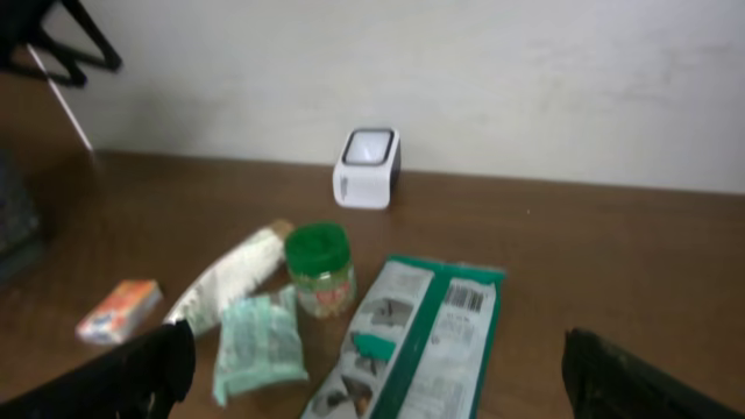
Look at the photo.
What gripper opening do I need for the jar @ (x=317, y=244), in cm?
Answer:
Just about 6.2 centimeters.
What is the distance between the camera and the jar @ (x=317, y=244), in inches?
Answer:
Estimated at 14.9 inches.
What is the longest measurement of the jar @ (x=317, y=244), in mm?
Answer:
96 millimeters end to end.
